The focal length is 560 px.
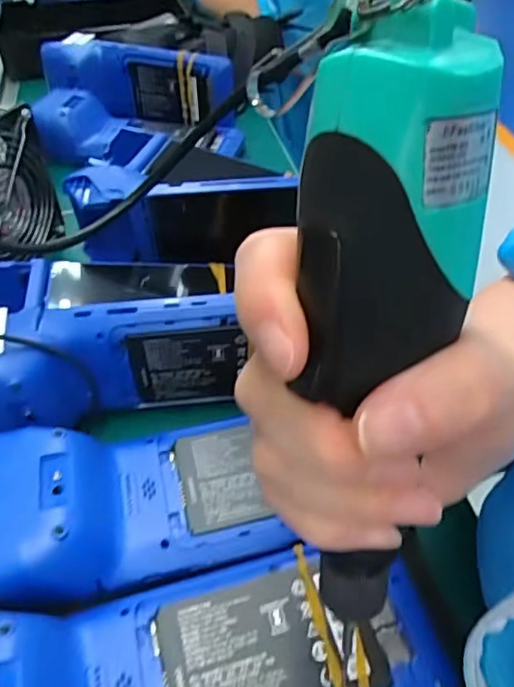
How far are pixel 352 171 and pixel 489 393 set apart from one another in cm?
5.7

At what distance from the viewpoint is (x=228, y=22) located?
0.724 m

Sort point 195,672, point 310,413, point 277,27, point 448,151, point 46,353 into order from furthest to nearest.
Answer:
point 277,27
point 46,353
point 195,672
point 310,413
point 448,151

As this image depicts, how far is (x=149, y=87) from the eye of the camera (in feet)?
1.977

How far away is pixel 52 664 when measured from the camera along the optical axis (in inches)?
8.89

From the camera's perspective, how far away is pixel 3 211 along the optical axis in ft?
1.405

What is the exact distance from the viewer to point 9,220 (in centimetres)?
43.3

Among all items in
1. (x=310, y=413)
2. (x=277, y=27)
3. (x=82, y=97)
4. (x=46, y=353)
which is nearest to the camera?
(x=310, y=413)

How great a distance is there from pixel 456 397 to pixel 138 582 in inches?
8.02

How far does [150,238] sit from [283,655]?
30.1cm

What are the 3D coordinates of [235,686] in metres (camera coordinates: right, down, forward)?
(-0.009, 0.141, 0.232)

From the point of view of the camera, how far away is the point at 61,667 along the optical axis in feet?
0.750

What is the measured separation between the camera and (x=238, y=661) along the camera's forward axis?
239 mm

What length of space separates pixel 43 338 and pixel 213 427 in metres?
0.107

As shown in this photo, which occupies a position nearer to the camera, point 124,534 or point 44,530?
point 44,530

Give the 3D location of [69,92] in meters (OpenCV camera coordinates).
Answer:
(-0.194, -0.260, 0.582)

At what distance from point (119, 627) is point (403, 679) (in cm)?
12.4

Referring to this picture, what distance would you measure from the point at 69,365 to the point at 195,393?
8.0 cm

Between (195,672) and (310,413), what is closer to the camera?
(310,413)

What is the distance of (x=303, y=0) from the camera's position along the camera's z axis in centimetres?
77.3

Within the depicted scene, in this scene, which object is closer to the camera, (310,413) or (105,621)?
(310,413)

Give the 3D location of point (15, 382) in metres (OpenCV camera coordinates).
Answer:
(-0.127, 0.020, 0.295)

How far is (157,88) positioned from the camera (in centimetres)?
59.9
